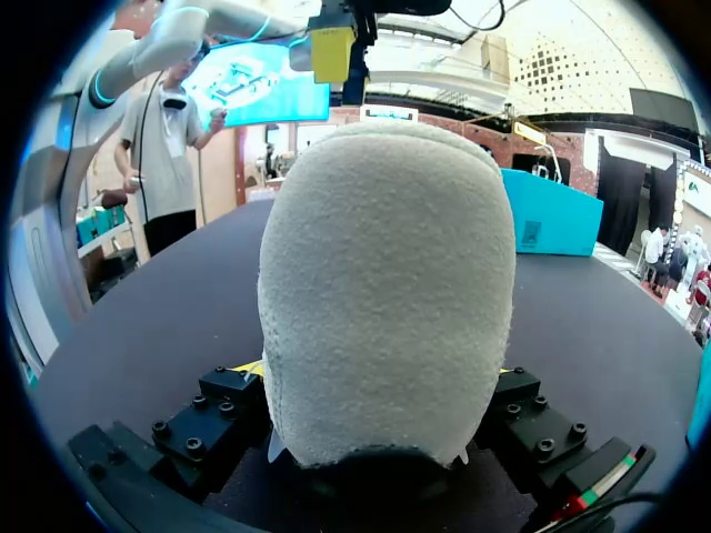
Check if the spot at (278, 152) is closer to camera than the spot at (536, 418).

No.

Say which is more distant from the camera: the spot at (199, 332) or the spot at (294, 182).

The spot at (199, 332).

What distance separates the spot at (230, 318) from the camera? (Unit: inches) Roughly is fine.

About 7 inches.

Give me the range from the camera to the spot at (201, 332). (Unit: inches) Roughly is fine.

About 6 inches.

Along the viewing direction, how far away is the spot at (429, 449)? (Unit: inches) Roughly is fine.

About 2 inches.

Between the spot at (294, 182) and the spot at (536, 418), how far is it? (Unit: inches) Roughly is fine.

About 4 inches.

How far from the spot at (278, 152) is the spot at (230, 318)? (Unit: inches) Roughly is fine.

About 187 inches.

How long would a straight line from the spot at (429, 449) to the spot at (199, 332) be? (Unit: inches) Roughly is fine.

About 7 inches.

